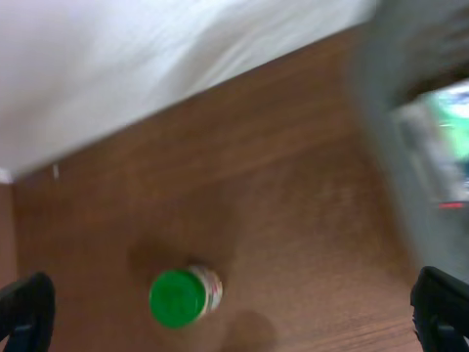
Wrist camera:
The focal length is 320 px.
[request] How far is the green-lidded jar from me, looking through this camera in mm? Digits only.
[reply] 382
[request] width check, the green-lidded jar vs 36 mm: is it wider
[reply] yes
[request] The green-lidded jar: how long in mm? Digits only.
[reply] 96
